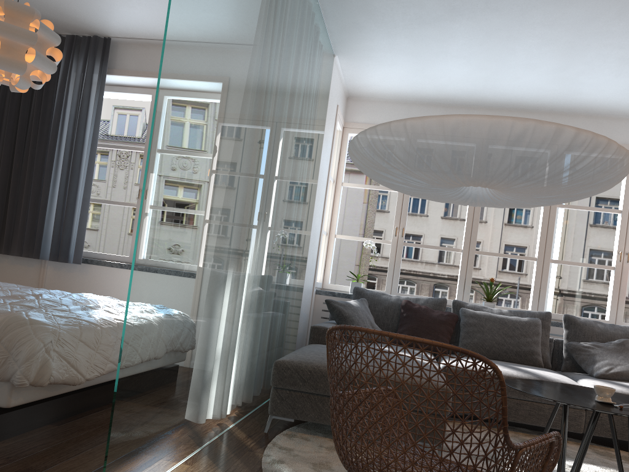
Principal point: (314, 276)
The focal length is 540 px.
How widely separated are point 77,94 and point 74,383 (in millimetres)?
3267

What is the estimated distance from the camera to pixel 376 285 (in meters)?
62.4

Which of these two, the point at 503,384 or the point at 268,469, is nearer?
the point at 503,384

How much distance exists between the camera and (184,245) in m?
2.08

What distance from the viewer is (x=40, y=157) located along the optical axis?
15.9 ft

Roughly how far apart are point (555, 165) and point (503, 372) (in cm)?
178

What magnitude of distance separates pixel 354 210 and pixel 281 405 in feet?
200

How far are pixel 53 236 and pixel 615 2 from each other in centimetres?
457

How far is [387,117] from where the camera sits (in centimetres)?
545

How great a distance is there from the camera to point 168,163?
1.87 metres

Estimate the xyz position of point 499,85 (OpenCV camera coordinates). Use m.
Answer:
(1.62, -1.67, 4.75)

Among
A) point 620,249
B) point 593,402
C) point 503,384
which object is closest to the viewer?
point 503,384

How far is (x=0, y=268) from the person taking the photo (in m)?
5.03

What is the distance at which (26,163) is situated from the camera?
4882 mm

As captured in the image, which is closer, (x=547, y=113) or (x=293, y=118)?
(x=293, y=118)

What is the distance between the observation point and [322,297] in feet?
16.9

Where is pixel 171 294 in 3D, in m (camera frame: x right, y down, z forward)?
(-0.53, 0.06, 2.02)

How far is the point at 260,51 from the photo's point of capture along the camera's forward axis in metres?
2.67

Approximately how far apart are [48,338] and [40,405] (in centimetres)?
42

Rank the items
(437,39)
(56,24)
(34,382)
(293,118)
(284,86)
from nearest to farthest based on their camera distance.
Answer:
(34,382), (284,86), (293,118), (437,39), (56,24)

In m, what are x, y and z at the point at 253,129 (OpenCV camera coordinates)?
(-0.31, -0.74, 2.72)

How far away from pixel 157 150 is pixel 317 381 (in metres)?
1.59

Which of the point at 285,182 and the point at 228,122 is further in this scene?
the point at 285,182
